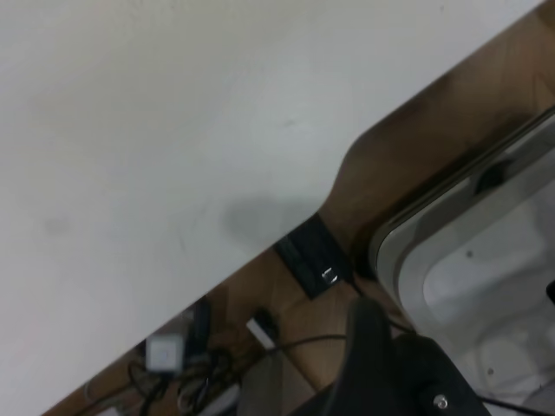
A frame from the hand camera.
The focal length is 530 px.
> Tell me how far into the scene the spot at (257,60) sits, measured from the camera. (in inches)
14.3
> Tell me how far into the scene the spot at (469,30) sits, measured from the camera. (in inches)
14.3
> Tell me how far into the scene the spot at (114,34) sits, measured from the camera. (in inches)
14.3
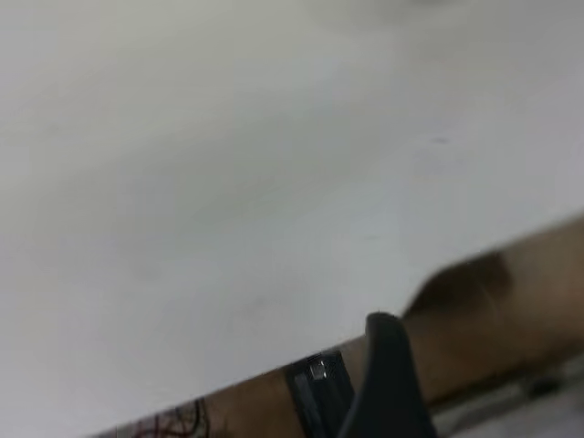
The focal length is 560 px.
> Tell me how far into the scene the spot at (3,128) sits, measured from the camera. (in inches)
17.0
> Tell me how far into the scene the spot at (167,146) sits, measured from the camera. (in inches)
16.9
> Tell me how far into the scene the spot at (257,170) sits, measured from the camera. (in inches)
16.7
